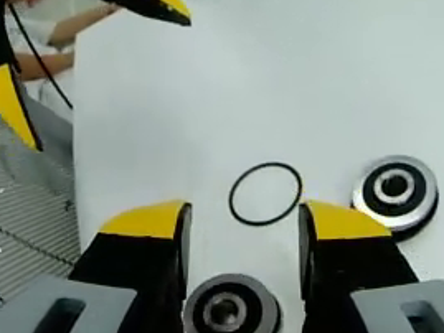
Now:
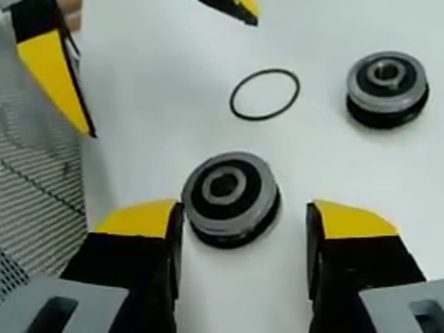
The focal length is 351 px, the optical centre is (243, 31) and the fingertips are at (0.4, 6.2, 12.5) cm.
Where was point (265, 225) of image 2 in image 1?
out of view
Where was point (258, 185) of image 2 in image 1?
[258, 310]
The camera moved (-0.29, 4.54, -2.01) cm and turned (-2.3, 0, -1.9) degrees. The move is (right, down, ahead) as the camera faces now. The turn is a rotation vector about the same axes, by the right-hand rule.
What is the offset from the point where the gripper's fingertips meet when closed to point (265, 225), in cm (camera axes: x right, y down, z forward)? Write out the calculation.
In image 1: out of view, so can't triangulate
Depth by eye ~ 12.3 cm
Right of the camera ~ 0.9 cm
Down from the camera ~ 7.7 cm
From the fingertips = (right, down, depth) - fingertips = (0.9, 7.7, 12.3) - (0.4, 6.2, 12.5) = (0.5, 1.5, -0.2) cm
If I closed now, would that point be between the fingertips? maybe
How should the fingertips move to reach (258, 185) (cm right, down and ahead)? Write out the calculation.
In image 1: (258, 310)
Lens distortion: too large to triangulate
Depth by eye ~ 13.1 cm
Right of the camera ~ 0.6 cm
Down from the camera ~ 6.2 cm
From the fingertips = (right, down, depth) - fingertips = (0.6, 6.2, 13.1) - (0.4, 6.2, 12.5) = (0.2, 0.0, 0.6) cm
If I closed now, would that point be between the fingertips? maybe
